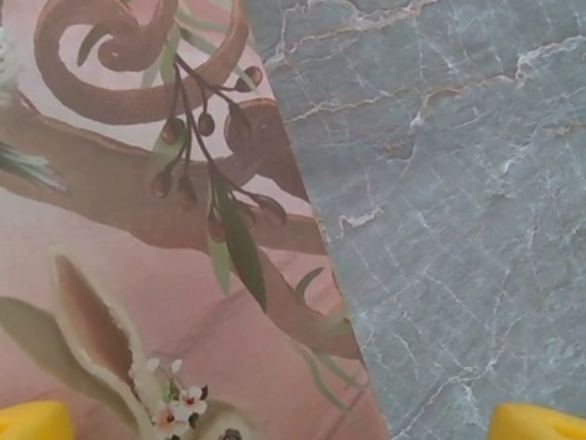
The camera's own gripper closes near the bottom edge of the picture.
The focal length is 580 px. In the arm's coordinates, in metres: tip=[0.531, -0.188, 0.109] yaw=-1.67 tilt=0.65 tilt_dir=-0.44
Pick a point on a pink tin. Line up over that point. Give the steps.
Pink tin: at (31, 230)
Going straight down, the gripper lands at: (270, 421)
Gap right in the picture ≈ -0.041 m
Gap up in the picture ≈ 0.033 m
Picture right, in the arm's axes = (cos(yaw), sin(yaw)) = (cos(-1.67), sin(-1.67)) = (-0.099, -0.995)
Picture up, in the arm's axes = (-sin(yaw), cos(yaw)) = (0.995, -0.099)
Move = gap right × picture right + gap up × picture up = -0.041 × (-0.099, -0.995) + 0.033 × (0.995, -0.099) = (0.037, 0.038) m
Target = tip + move = (0.531, -0.188) + (0.037, 0.038) = (0.568, -0.150) m
Length of the move = √(0.037² + 0.038²) = 0.053 m
Lined up to begin with (within 0.02 m)? 0.053 ≥ 0.02, so no
